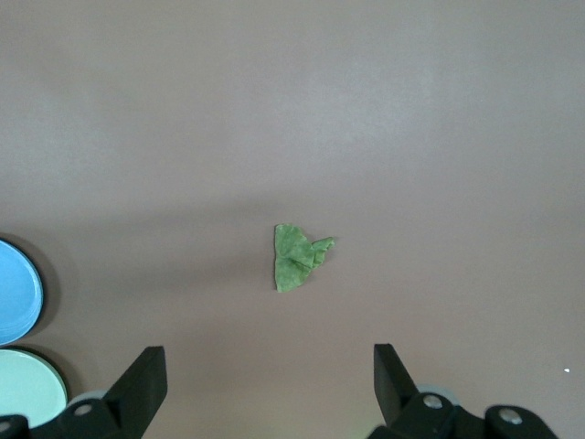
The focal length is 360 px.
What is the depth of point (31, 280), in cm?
59.9
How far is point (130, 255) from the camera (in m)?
0.610
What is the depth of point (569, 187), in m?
0.589
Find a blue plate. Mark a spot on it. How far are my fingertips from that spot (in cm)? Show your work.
Where the fingertips would meet: pixel (271, 349), depth ~ 16.4 cm
Blue plate: pixel (21, 288), depth ~ 60.2 cm
Forward = object depth - fingertip depth = 60.2 - 16.4 = 43.8 cm
Right of the fingertips ~ -45.9 cm
Down from the fingertips ~ 5.6 cm
Distance = sqrt(forward**2 + right**2 + down**2) = sqrt(43.8**2 + (-45.9)**2 + 5.6**2) = 63.7 cm
